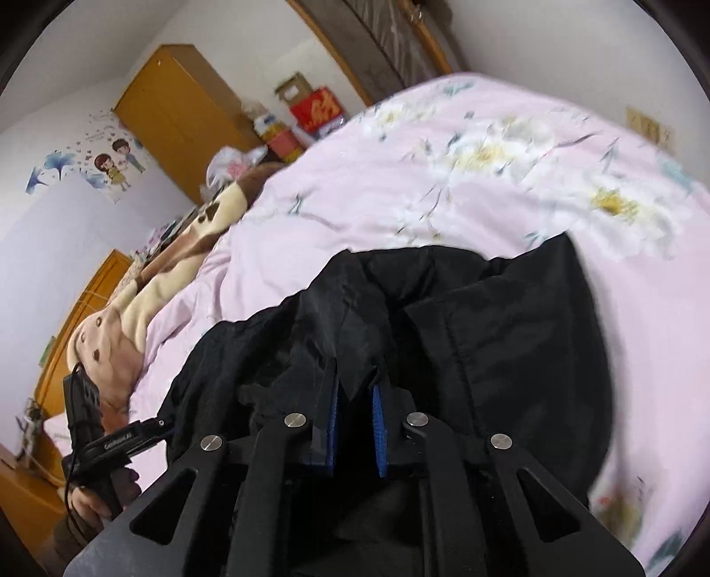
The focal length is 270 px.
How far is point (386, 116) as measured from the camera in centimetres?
74.8

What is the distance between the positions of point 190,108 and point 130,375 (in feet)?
6.874

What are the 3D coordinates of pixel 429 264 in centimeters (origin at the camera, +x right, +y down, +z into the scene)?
(6.4, -2.7, 22.9)

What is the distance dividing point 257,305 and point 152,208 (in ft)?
6.871

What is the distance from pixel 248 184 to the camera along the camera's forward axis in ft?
3.023

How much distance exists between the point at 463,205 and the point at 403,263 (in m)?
0.130

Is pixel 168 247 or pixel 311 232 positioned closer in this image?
pixel 311 232

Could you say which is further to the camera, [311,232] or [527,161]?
[311,232]

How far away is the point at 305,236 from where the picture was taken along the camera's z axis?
480 mm

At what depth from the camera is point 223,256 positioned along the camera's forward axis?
2.392ft

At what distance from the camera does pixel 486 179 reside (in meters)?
0.280

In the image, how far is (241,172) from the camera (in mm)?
1648

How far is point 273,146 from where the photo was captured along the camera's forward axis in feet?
6.689

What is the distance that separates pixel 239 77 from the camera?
1770 mm

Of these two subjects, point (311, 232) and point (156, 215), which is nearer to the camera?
point (311, 232)

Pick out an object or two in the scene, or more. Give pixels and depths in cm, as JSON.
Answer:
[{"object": "black jacket", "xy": [502, 351], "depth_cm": 13.9}]

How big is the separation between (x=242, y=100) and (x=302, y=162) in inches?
74.86

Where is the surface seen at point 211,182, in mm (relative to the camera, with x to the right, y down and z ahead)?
(-1063, -842, 1695)
